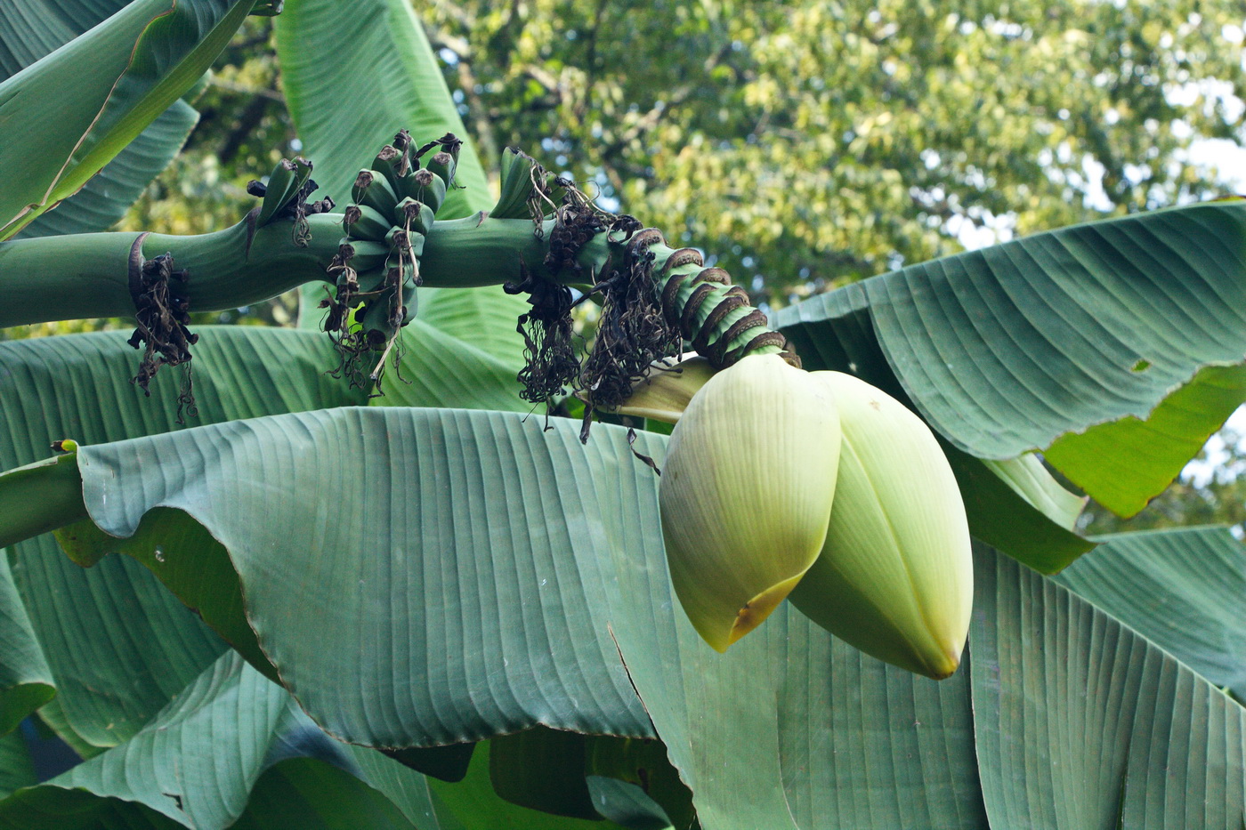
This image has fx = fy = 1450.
What's farther from the viewpoint: the banana inflorescence located at (x=813, y=512) or the drooping leaf located at (x=505, y=571)?
Answer:
the drooping leaf
Estimate the banana inflorescence located at (x=813, y=512)'s real width, not how big it looks in the image.
Answer:
6.8 in
